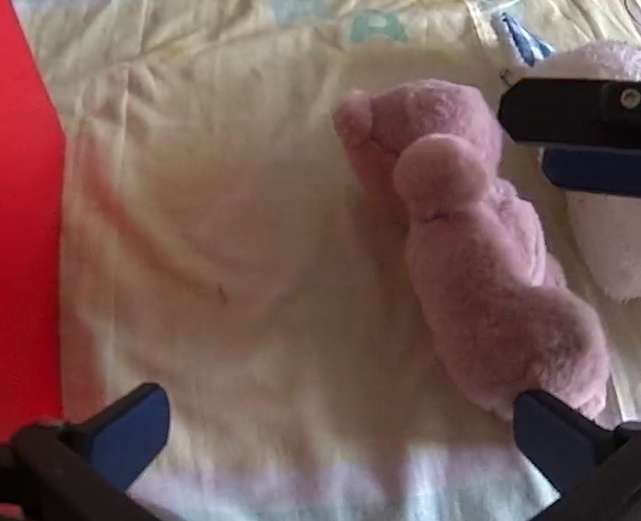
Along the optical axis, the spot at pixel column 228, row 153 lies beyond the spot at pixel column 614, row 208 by 52 mm.
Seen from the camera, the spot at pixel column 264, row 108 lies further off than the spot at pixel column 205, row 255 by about 40 mm.
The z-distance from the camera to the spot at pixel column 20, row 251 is 201 mm.
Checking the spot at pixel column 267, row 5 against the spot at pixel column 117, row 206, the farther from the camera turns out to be the spot at pixel column 267, row 5.
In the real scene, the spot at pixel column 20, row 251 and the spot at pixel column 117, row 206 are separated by 69 mm, point to point.
